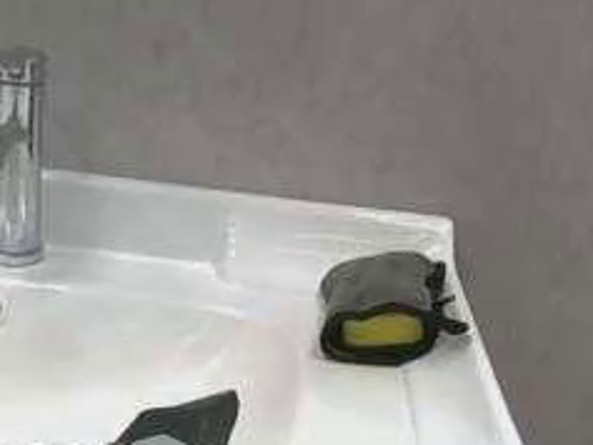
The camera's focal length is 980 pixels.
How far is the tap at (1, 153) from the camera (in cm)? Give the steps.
Physical size ≈ 16.5 cm
Endpoints: (0, 263), (3, 51)
Size in the image = √((3 − 0)² + (263 − 51)²) = 212 px
Distance = focal length × physical size / size in the image = 980 × 16.5 / 212 = 76.3 cm
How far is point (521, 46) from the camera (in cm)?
78.3
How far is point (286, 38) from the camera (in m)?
0.767
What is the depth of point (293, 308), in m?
0.739
